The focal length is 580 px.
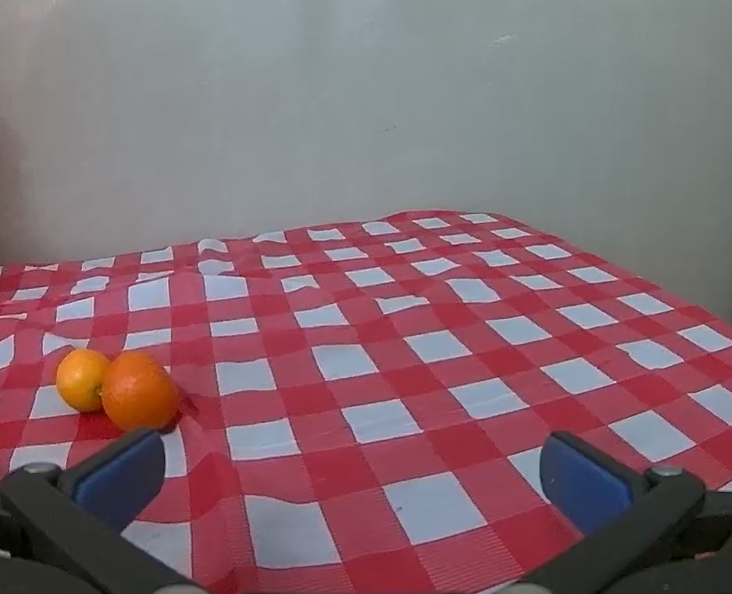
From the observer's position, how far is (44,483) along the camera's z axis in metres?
0.08

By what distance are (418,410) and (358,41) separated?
0.41 m

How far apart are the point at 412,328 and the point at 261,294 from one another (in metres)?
0.12

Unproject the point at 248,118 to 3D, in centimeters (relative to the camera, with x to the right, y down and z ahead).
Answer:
(-11.1, -17.1, 53.0)

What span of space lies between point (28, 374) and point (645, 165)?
72.4 cm

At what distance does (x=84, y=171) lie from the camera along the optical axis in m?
0.50

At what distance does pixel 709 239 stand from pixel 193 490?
32.73 inches

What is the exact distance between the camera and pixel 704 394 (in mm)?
264

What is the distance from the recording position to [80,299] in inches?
15.87

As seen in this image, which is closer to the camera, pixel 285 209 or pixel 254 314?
pixel 254 314

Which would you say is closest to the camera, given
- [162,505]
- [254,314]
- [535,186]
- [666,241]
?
[162,505]

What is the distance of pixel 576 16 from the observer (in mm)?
595

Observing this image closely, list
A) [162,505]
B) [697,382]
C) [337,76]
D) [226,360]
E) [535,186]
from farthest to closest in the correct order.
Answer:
[535,186], [337,76], [226,360], [697,382], [162,505]

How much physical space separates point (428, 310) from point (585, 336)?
0.10 meters

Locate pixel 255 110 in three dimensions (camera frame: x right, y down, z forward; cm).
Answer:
(-10.5, -17.8, 53.0)

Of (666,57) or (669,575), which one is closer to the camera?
(669,575)

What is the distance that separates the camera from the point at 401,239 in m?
0.53

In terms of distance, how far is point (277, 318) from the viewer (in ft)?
1.22

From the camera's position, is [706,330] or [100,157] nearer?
[706,330]

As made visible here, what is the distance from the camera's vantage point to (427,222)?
1.915 ft

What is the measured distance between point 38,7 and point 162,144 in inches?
7.36

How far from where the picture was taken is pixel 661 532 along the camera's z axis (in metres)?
0.07

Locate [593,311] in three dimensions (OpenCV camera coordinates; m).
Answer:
(0.153, 0.009, 0.371)
